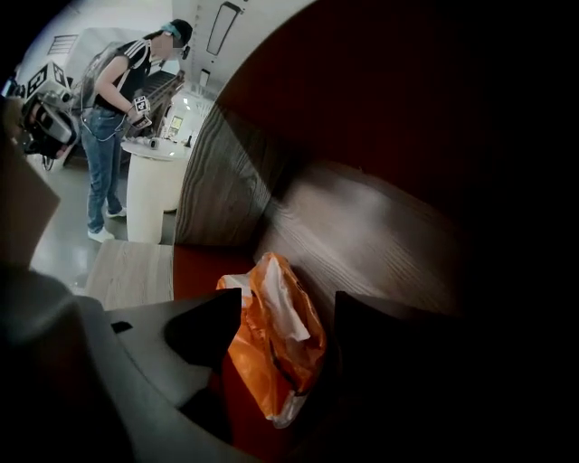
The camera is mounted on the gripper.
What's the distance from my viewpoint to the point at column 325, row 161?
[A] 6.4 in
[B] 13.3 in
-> [A]
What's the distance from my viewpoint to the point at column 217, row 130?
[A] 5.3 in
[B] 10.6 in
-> [A]
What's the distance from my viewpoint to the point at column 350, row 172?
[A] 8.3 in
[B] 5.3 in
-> [B]
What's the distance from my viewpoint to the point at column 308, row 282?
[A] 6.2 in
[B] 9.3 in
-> [A]
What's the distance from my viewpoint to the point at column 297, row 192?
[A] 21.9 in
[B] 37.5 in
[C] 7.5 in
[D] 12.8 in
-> [C]
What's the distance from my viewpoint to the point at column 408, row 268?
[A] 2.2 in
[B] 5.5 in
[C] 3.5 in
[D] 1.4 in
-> [C]
